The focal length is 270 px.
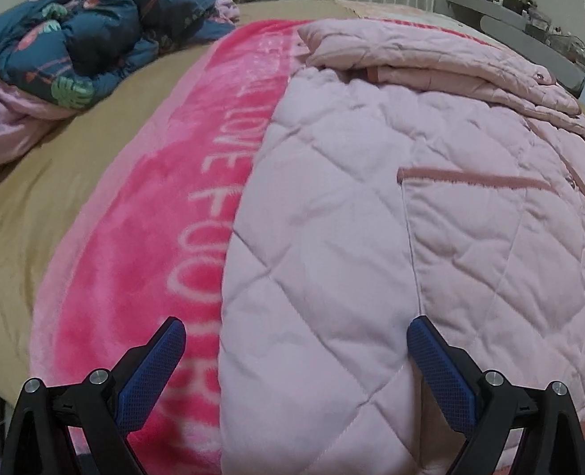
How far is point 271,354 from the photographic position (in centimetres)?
10.4

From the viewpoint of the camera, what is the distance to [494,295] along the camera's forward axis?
103 mm

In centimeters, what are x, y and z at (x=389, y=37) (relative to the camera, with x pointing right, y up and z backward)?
(12.1, 25.4, -26.2)

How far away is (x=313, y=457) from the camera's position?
0.256ft

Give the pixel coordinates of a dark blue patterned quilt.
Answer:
(96, 38)

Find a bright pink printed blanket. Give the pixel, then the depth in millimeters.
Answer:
[154,211], 193 millimeters

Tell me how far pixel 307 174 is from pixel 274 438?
0.456 ft

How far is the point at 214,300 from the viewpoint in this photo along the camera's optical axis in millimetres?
145

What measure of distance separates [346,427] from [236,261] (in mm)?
92

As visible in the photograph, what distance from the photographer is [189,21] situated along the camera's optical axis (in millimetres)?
533

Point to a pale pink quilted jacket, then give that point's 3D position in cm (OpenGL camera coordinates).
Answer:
(385,211), at (4.9, 1.4, -13.9)

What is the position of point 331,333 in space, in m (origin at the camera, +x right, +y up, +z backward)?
(0.016, -0.039, -0.107)

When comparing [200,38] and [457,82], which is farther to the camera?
[200,38]

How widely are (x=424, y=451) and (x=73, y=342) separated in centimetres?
21.4

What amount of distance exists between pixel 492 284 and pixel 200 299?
155mm

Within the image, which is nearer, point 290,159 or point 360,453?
point 360,453

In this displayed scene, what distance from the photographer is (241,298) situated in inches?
4.77

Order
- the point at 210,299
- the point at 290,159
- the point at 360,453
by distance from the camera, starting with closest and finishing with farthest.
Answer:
the point at 360,453 < the point at 210,299 < the point at 290,159

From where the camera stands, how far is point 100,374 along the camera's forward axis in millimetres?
63

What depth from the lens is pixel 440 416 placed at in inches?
3.41
